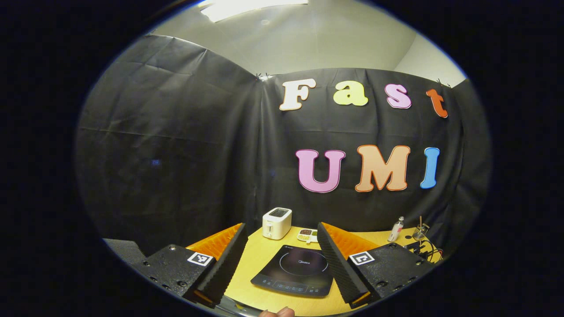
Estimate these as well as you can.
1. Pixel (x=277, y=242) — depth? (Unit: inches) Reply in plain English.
25.6 inches from the camera.
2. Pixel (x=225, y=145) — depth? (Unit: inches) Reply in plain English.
30.4 inches from the camera.
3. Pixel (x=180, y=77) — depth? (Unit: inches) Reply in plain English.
15.9 inches from the camera.
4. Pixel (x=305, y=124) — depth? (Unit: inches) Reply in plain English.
34.3 inches from the camera.
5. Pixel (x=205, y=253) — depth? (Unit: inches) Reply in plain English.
2.9 inches from the camera.
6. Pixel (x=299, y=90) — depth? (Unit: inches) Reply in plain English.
34.9 inches from the camera.
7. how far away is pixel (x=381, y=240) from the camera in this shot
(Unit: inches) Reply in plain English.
Close to 21.3 inches.
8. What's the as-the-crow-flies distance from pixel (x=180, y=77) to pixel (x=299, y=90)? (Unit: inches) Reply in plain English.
30.2 inches
